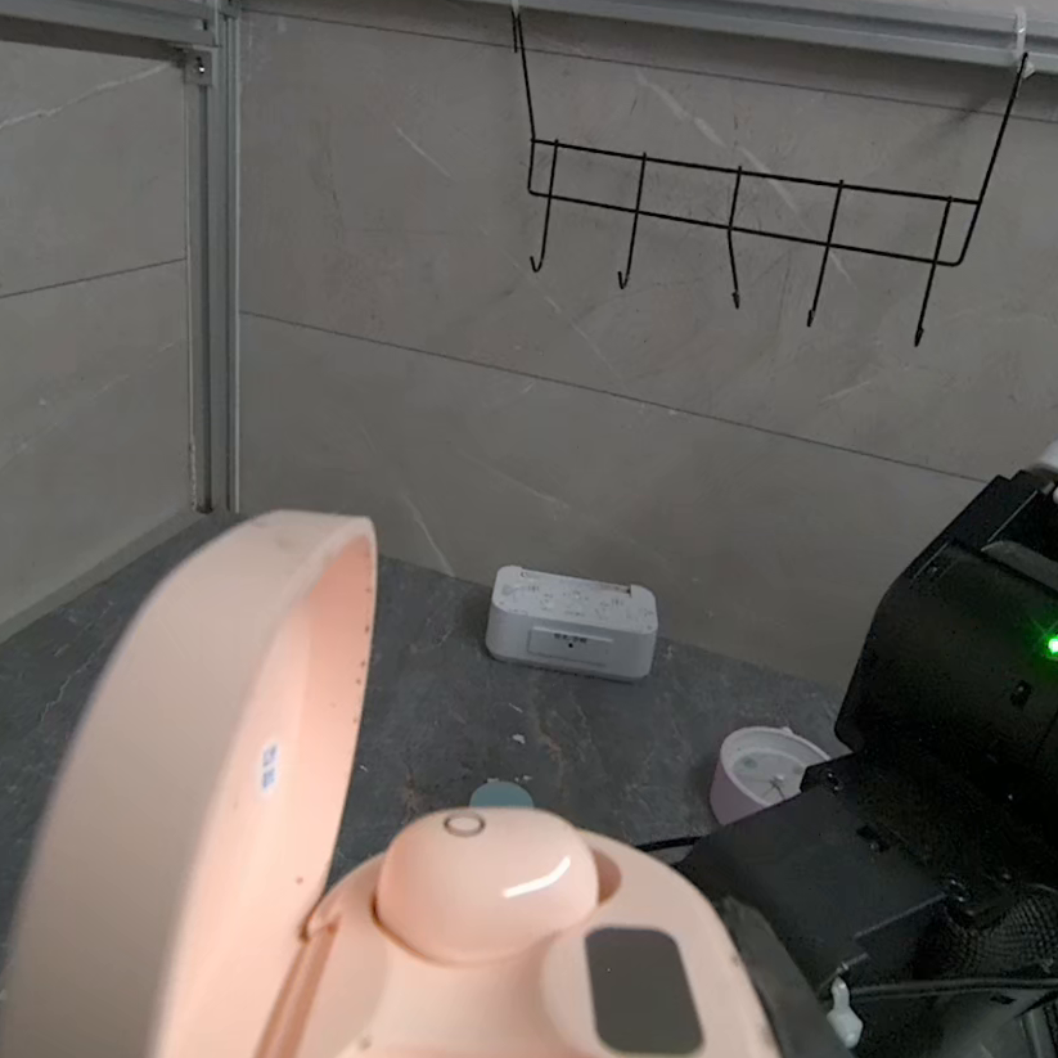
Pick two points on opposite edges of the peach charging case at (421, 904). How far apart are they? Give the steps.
Real size ≈ 5.7 cm
Opposite edges: (21, 904), (706, 904)
Size in pixels = 706 - 21 = 685 px
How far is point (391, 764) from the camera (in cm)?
58.7
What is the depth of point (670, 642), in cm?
77.2
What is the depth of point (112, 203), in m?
0.718
